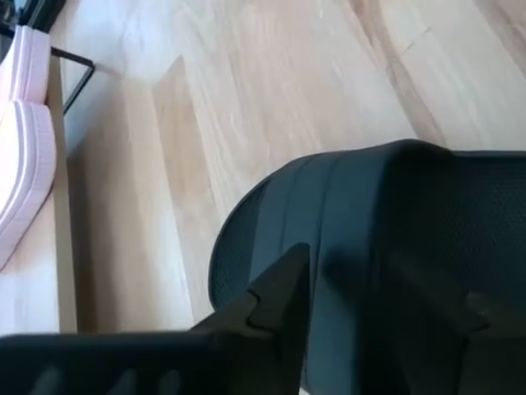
Operator: Turning the picture 90 degrees anticlockwise into portrait, which half would hold the pink slide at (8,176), the bottom or top?
Robot: bottom
Operator: Pushing the pink slide leftward: does that bring it nearer the image centre?
Robot: no
